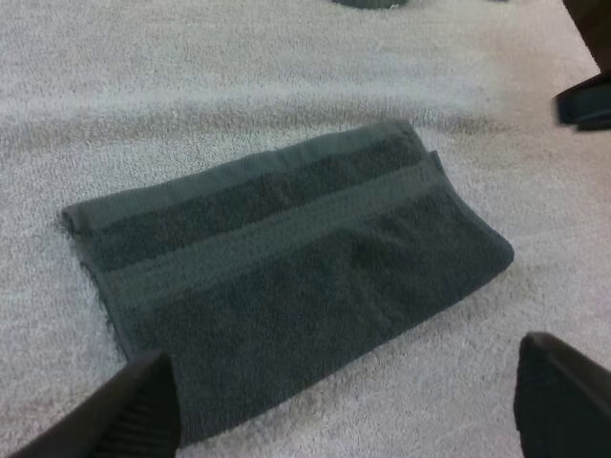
Work out which of the folded towel @ (287, 277) and the surface at (131, 376) is closer to the camera. Going with the surface at (131, 376).
in the picture how much farther away the surface at (391, 47) is than the surface at (156, 94) Estimated 12.1 centimeters.
Looking at this photo, what's the depth of the surface at (293, 202)? Roughly 40.4 centimeters from the viewpoint.
